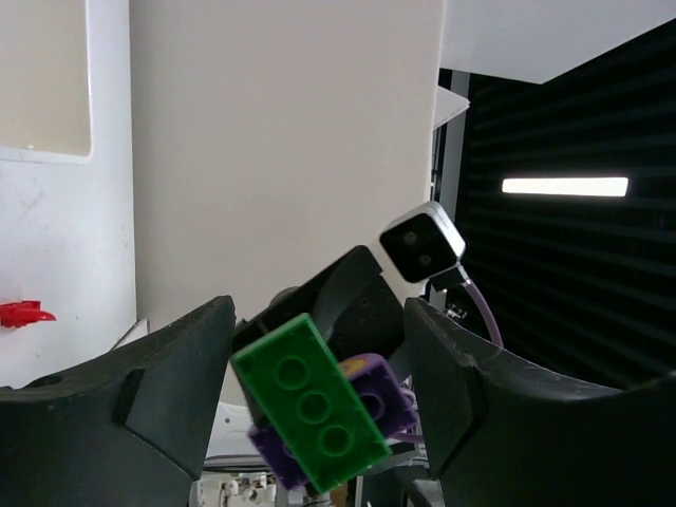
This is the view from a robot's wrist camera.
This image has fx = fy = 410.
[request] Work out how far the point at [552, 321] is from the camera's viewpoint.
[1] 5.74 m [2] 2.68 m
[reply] [2]
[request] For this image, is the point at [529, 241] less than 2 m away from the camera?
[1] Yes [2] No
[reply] [2]
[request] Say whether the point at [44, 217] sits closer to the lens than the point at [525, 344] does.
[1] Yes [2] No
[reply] [1]
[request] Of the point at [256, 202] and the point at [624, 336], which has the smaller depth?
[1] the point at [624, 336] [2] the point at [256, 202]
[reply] [2]
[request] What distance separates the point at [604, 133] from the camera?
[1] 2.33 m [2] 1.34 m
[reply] [1]
